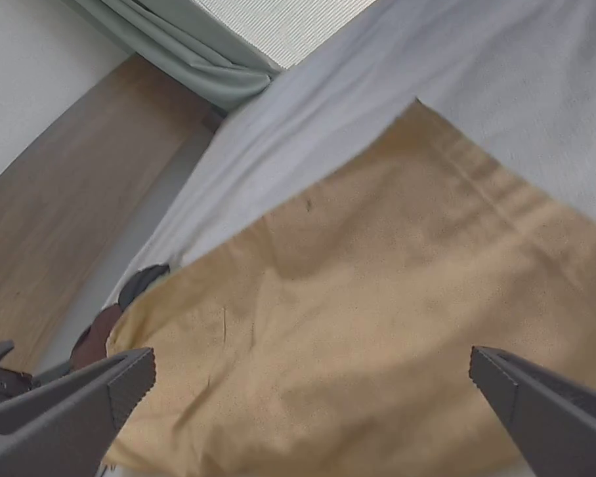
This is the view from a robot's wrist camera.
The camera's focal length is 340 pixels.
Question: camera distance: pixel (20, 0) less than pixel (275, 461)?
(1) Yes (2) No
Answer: (2) No

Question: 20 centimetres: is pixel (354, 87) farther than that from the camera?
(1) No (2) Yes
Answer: (2) Yes

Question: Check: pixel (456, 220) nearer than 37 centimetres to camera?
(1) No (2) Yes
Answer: (2) Yes

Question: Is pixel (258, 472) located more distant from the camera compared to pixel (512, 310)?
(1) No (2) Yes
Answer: (2) Yes

